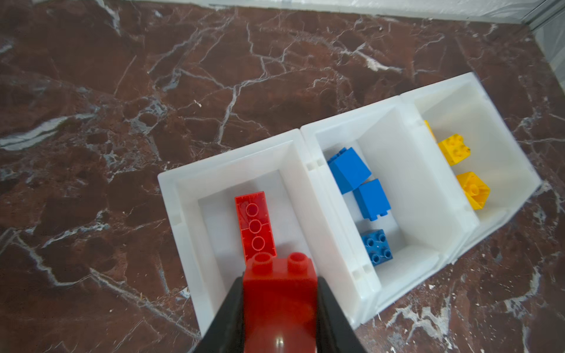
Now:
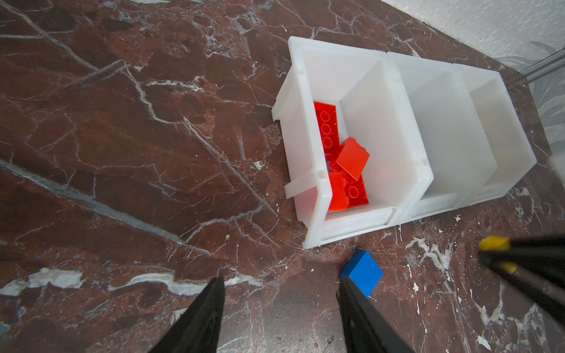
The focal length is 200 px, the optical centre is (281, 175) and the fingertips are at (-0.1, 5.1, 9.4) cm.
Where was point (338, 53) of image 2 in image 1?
[229, 163]
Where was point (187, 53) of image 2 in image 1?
[84, 187]
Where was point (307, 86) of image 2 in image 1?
[186, 236]
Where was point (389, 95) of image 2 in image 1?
[309, 188]
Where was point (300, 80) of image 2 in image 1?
[178, 232]
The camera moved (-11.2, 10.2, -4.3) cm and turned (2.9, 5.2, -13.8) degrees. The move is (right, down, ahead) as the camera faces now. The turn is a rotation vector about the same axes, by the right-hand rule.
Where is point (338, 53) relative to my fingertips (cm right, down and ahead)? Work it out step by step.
In image 1: (229, 163)
Lens distortion: small
With the camera's turn undone = (229, 163) rotated by (-2.9, -5.2, 13.8) degrees = (213, 158)
Shift in x = 213 - 338 = -125 px
Pixels from centre = 213 - 281 = -68 px
Depth = (focal length * move right - pixels from centre * move ahead) / shift = (200 * (-11.2) - (-68) * (-4.3)) / (-125) = (-2240 - 292.4) / (-125) = -2532.4 / (-125) = 20.3 cm
Right of the camera ~ 5.7 cm
Down from the camera ~ -11.6 cm
Offset = (right, down, depth) - fingertips = (5.7, -11.6, 20.3) - (-0.1, 5.1, 9.4) = (5.8, -16.7, 10.9) cm
Is that point where the fingertips would close? no
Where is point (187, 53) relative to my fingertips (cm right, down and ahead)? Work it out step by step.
In image 1: (84, 187)
Lens distortion: small
With the camera's turn undone = (84, 187) rotated by (-2.9, -5.2, 13.8) degrees = (47, 144)
Shift in x = 47 - 187 = -140 px
Pixels from centre = 47 - 281 = -234 px
Depth = (focal length * move right - pixels from centre * move ahead) / shift = (200 * (-11.2) - (-234) * (-4.3)) / (-140) = (-2240 - 1006.2) / (-140) = -3246.2 / (-140) = 23.2 cm
Right of the camera ~ -11.0 cm
Down from the camera ~ -13.3 cm
Offset = (right, down, depth) - fingertips = (-11.0, -13.3, 23.2) - (-0.1, 5.1, 9.4) = (-10.9, -18.4, 13.8) cm
Is that point where the fingertips would close? no
